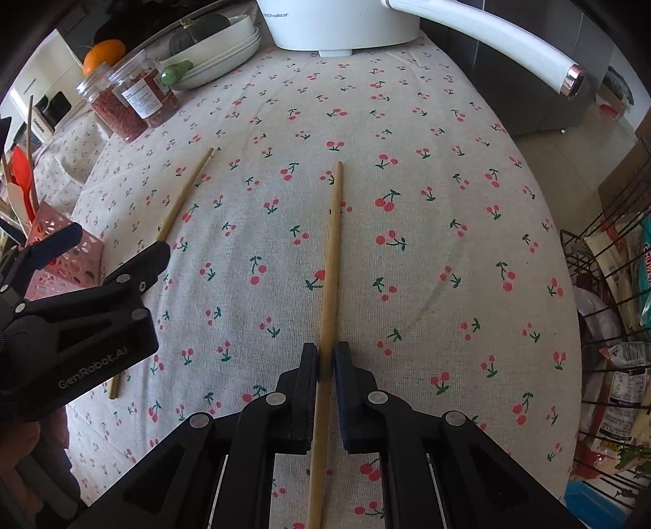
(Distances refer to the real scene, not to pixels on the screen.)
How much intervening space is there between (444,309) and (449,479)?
92 mm

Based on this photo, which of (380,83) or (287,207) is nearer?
(287,207)

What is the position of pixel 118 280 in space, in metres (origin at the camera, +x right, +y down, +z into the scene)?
(-0.091, -0.003, 0.082)

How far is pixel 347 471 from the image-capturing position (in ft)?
0.347

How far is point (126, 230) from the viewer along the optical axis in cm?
18.8

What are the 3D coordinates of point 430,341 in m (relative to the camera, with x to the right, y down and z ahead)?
(0.054, 0.029, 0.121)

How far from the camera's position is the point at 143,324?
7.6 centimetres

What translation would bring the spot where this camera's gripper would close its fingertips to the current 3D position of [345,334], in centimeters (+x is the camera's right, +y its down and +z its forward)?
(0.8, -1.1, 0.0)

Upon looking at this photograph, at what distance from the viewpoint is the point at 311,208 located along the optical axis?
156 millimetres

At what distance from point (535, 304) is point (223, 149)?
0.268 metres

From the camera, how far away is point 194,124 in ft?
0.704

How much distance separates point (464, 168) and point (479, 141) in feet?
0.137

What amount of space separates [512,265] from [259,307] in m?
0.155

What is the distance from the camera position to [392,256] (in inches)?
5.42

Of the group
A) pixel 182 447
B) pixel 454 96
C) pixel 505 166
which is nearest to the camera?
pixel 182 447

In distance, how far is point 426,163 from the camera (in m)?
0.153

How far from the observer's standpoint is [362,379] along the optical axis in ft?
0.295

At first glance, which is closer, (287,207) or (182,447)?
(182,447)

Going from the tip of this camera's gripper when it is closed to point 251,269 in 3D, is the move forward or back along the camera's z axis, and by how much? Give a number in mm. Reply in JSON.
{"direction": "forward", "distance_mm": 21}

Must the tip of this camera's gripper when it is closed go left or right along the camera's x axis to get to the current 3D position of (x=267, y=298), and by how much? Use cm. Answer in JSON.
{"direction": "left", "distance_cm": 3.5}

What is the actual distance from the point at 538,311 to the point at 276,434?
0.151 metres

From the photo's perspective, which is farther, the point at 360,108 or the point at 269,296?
the point at 360,108

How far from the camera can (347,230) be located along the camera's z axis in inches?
5.79

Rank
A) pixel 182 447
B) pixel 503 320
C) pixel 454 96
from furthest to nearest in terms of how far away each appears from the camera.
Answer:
pixel 454 96
pixel 503 320
pixel 182 447

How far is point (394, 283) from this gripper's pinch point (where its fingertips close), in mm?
52

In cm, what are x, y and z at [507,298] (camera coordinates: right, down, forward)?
(10.3, 0.7, 11.7)

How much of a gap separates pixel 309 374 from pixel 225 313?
7.8 cm
